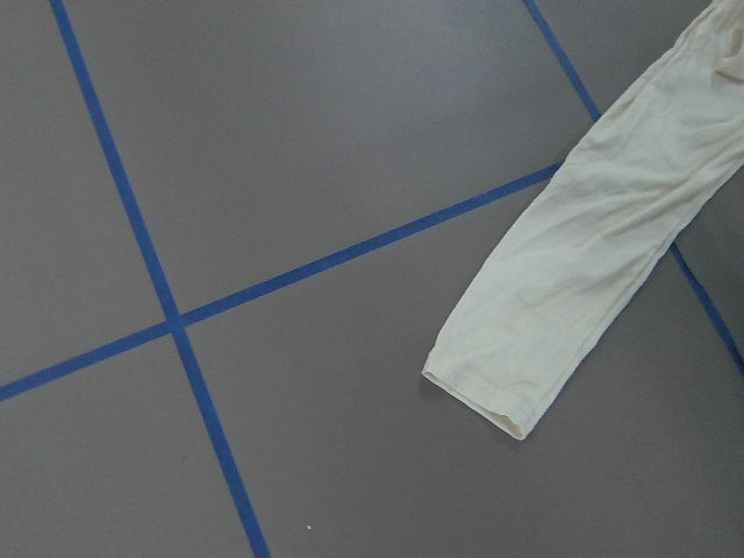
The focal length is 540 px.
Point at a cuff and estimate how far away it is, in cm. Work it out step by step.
Pixel: (477, 391)
Endpoints: (428, 358), (532, 428)
Size in the image = sqrt((532 - 428)^2 + (428 - 358)^2) = 125 px
Real size: about 9.4 cm
Depth = focal length * real size / size in the image = 540 * 9.4 / 125 = 40.6 cm
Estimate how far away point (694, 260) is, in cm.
46.4
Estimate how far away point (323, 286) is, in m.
0.424
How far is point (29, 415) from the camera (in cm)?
37.6
